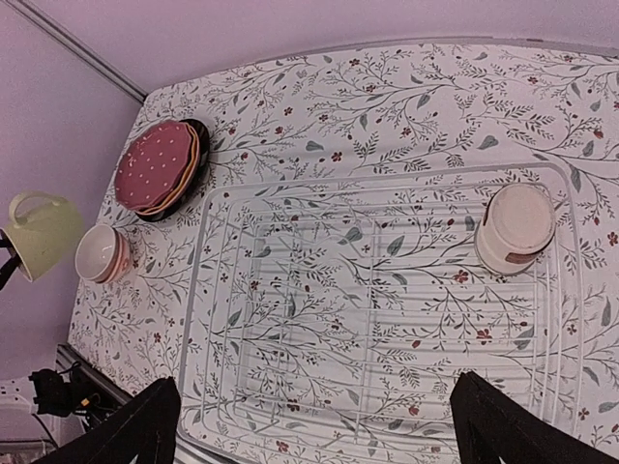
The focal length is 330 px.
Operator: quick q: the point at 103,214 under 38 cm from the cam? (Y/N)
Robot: N
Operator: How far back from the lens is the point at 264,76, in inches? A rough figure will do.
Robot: about 24 in
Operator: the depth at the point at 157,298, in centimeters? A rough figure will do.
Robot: about 54 cm
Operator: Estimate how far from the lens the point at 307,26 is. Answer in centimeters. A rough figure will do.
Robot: about 53 cm
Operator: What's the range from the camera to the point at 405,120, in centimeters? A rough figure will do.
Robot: about 44 cm
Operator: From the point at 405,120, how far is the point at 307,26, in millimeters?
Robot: about 273 mm
